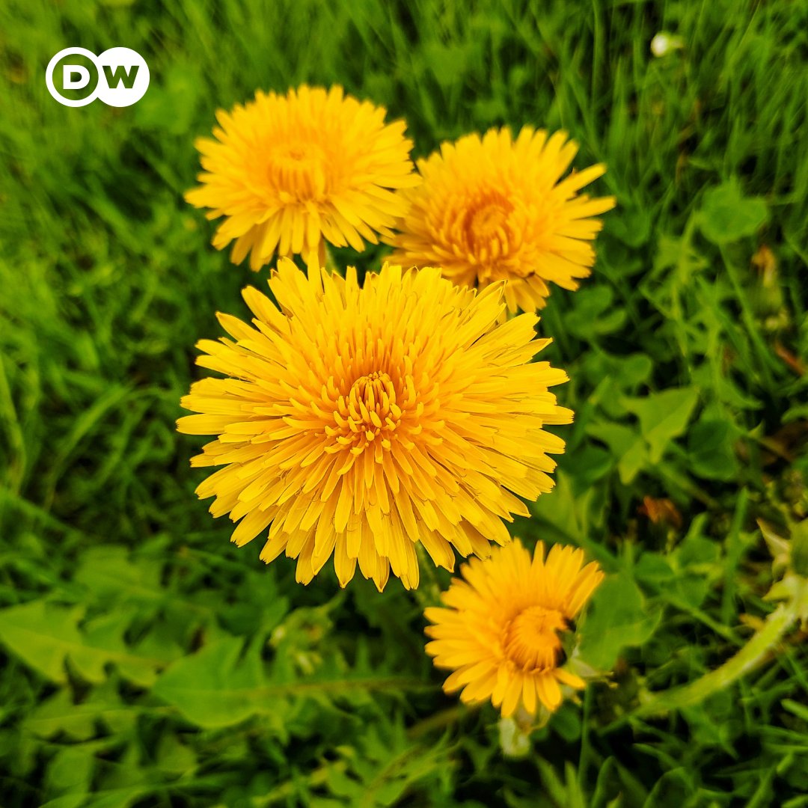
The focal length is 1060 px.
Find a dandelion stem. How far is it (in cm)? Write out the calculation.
Location: (727, 668)
Opposite edges: (627, 717), (797, 616)
Size in pixels = √((797 − 627)² + (717 − 616)²) = 198 px
Actual size ≈ 3.0 cm
Distance from the camera = focal length × actual size ÷ size in pixels = 1060 × 3.0 ÷ 198 = 16.1 cm
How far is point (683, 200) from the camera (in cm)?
21.0
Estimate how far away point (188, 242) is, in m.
0.228
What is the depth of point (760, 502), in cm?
18.3
